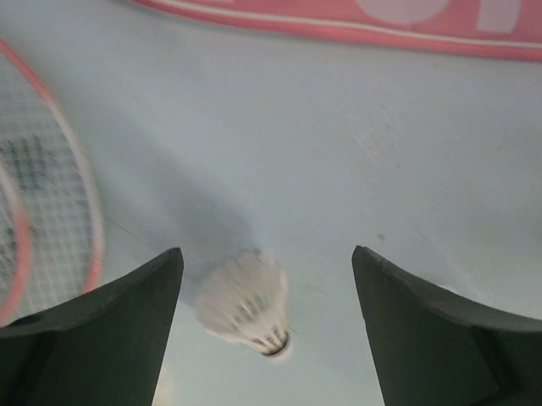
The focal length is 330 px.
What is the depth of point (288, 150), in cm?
23.7
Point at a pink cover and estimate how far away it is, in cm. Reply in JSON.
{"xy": [494, 29], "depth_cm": 22.0}
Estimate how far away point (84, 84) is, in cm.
20.9
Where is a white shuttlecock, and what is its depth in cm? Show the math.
Pixel: (241, 298)
Edge pixels: (236, 342), (272, 257)
Size in pixels = sqrt((272 - 236)^2 + (342 - 257)^2) = 92 px
Actual size ≈ 7.1 cm
Distance = focal length * actual size / size in pixels = 330 * 7.1 / 92 = 25.5 cm
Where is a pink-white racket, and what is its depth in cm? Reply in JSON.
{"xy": [42, 154], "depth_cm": 21.2}
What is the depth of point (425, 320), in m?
0.078
